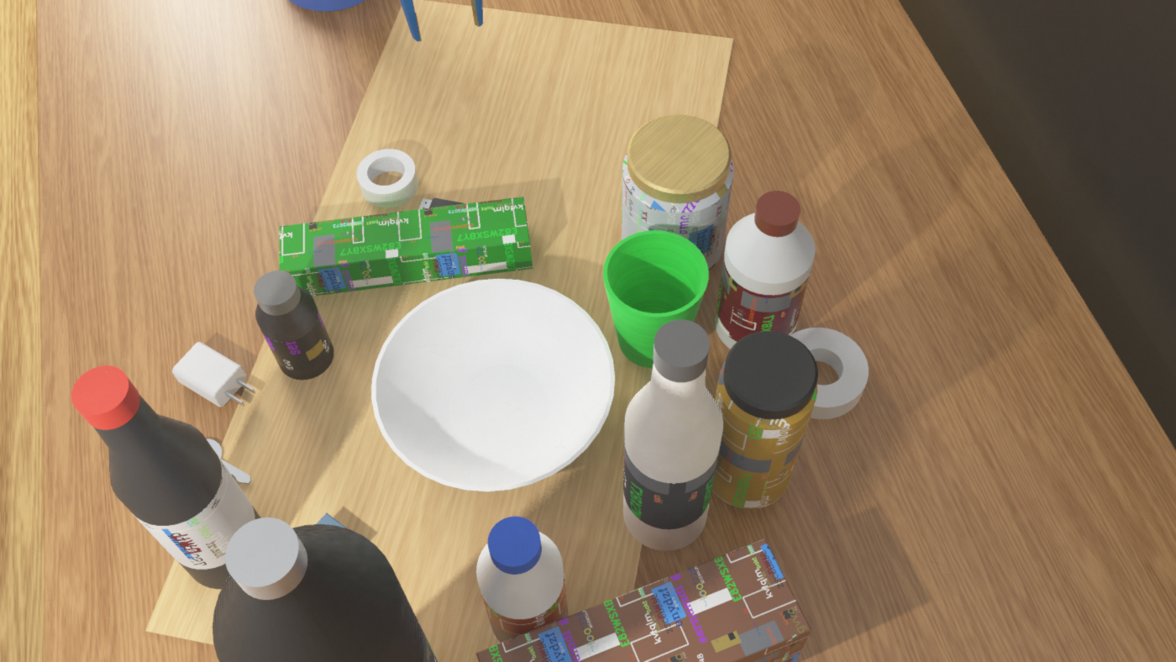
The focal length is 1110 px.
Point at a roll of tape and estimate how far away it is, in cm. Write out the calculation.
Position in the image: (382, 165)
Opposite edges: (359, 186), (415, 170)
Size in the image = sqrt((415 - 359)**2 + (186 - 170)**2) = 58 px
Physical size ~ 4.8 cm
Distance = focal length * physical size / size in the image = 1110 * 4.8 / 58 = 91.9 cm
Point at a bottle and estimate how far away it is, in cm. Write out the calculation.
Position in the image: (312, 599)
Opposite edges: (221, 589), (402, 589)
Size in the image = 402 - 221 = 181 px
Physical size ~ 8.2 cm
Distance = focal length * physical size / size in the image = 1110 * 8.2 / 181 = 50.3 cm
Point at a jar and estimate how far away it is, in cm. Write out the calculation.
Position in the image: (679, 182)
Opposite edges: (623, 182), (729, 197)
Size in the image = sqrt((729 - 623)**2 + (197 - 182)**2) = 107 px
Physical size ~ 8.0 cm
Distance = focal length * physical size / size in the image = 1110 * 8.0 / 107 = 83.0 cm
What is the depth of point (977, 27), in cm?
104.2
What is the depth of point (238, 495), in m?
0.722
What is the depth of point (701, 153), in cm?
82.1
